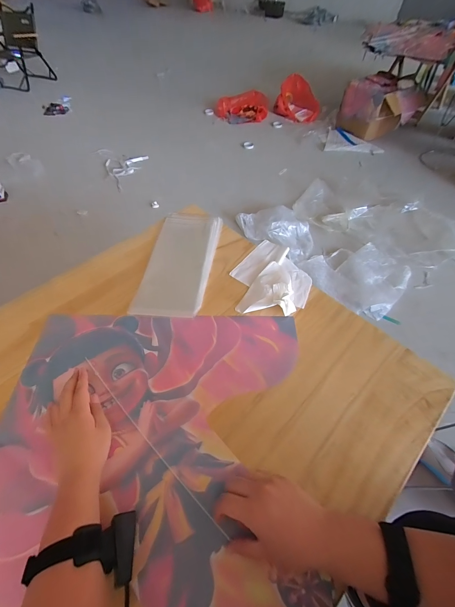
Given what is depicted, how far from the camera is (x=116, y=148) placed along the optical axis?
1.937 metres

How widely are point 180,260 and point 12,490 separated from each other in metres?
0.490

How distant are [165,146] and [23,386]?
1.962 metres

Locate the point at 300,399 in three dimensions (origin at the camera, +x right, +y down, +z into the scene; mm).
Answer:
(126, 167, 457)

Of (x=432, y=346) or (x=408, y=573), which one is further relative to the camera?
(x=432, y=346)

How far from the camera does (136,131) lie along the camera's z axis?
2.025m

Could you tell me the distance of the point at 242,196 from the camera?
1744mm

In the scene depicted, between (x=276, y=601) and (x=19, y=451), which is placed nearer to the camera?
(x=276, y=601)

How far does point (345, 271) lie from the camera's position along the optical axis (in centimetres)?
123.1

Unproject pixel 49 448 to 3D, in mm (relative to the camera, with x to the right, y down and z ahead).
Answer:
(-286, 232, 424)

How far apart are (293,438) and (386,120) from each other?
2.011 meters

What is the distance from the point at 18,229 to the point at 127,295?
1386 millimetres

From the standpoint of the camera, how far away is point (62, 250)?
1412 millimetres

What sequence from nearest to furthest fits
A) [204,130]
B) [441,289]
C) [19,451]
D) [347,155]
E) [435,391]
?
[19,451]
[435,391]
[441,289]
[347,155]
[204,130]

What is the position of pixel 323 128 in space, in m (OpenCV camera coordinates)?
(0.698, -1.274, 1.928)

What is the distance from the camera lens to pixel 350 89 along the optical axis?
5.465 feet

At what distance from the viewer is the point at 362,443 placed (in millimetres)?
429

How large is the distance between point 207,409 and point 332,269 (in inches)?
39.74

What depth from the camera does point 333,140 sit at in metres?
1.833

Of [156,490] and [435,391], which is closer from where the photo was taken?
[156,490]

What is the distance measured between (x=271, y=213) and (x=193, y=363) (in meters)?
1.130

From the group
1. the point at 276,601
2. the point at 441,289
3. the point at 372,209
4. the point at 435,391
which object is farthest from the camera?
the point at 372,209

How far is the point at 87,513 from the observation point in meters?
0.329
